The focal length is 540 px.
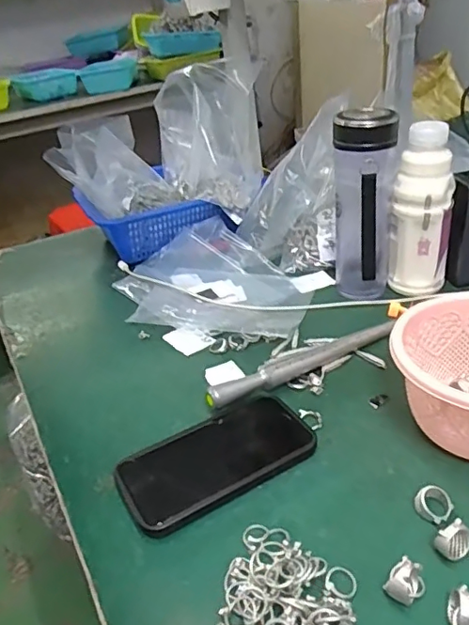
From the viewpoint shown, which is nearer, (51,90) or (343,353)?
(343,353)

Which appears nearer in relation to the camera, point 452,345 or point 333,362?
point 452,345

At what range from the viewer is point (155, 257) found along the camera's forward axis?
0.799 metres

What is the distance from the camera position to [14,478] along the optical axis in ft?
4.328

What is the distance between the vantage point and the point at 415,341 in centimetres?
48.2

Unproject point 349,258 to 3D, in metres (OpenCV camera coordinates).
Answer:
(0.141, -0.066, 0.659)

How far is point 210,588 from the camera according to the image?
36.5 cm

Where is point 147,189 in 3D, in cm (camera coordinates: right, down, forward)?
(-13.2, -18.6, 81.6)

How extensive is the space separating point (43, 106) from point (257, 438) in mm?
1922

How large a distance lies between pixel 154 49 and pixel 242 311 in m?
1.620

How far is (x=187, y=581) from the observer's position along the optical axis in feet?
1.214

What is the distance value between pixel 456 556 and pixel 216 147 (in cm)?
66.2

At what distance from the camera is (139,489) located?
0.417 m

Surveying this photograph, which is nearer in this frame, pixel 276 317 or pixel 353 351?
pixel 353 351

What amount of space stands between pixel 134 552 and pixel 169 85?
27.04 inches

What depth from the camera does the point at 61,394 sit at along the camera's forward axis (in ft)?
1.815

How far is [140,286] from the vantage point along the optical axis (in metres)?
0.718

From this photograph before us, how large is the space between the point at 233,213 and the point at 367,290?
224 millimetres

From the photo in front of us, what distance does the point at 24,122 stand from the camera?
209.9 cm

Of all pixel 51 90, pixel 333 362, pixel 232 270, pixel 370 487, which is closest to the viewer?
pixel 370 487

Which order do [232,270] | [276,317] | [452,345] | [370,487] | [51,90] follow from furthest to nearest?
[51,90], [232,270], [276,317], [452,345], [370,487]

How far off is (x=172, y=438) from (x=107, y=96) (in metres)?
1.772

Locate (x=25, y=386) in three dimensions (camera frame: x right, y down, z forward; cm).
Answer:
(-21.6, 7.7, 56.4)
